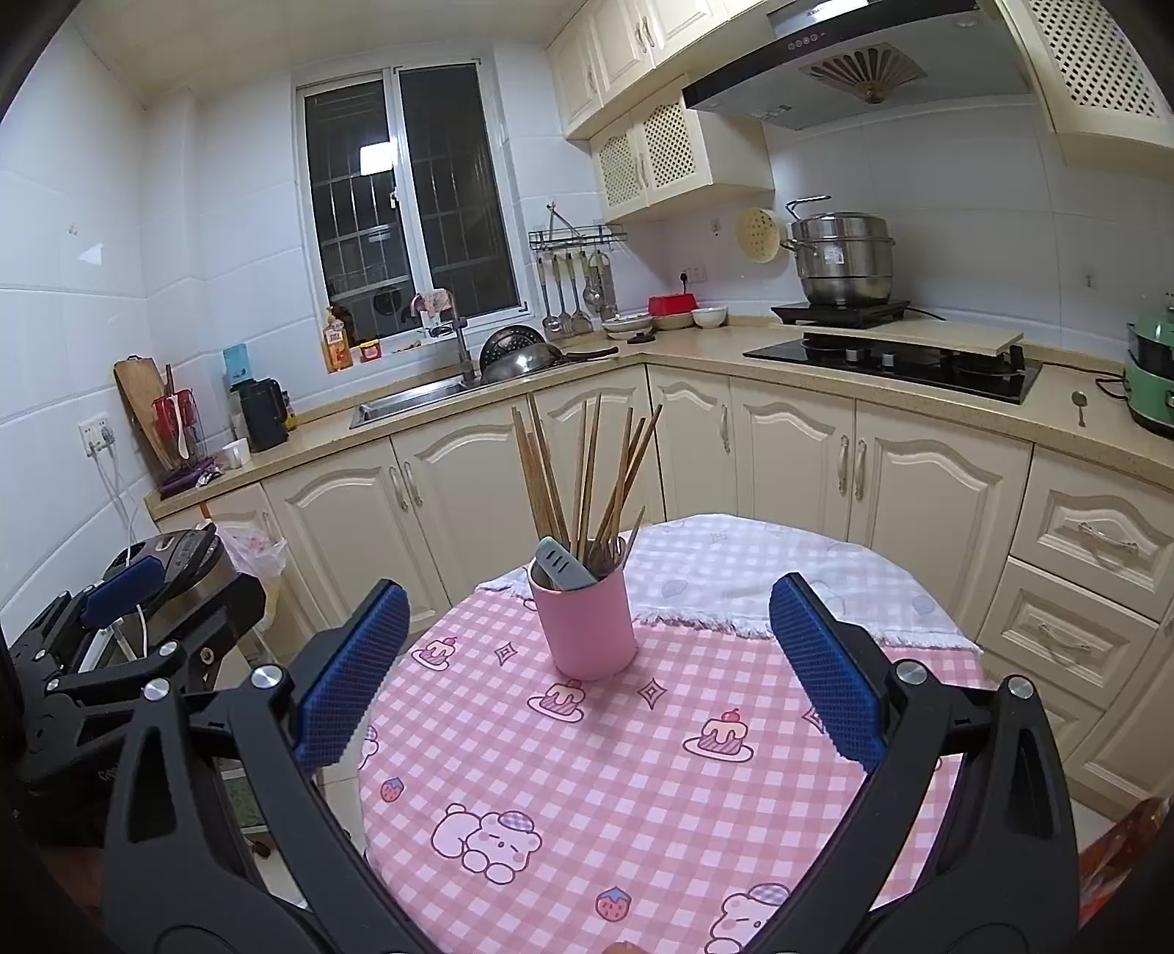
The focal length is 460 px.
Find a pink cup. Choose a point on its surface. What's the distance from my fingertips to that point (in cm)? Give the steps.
Where the fingertips would meet: pixel (594, 577), depth ~ 12.9 cm
Pink cup: pixel (588, 634), depth ~ 35.7 cm
Forward = object depth - fingertip depth = 35.7 - 12.9 = 22.8 cm
Right of the fingertips ~ -0.3 cm
Down from the fingertips ~ 11.5 cm
Straight-line distance = sqrt(forward**2 + right**2 + down**2) = sqrt(22.8**2 + (-0.3)**2 + 11.5**2) = 25.5 cm
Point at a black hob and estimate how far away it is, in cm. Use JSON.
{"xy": [882, 356], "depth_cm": 82.2}
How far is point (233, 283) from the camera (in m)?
1.245
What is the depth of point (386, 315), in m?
1.689
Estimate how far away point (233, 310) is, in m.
1.270
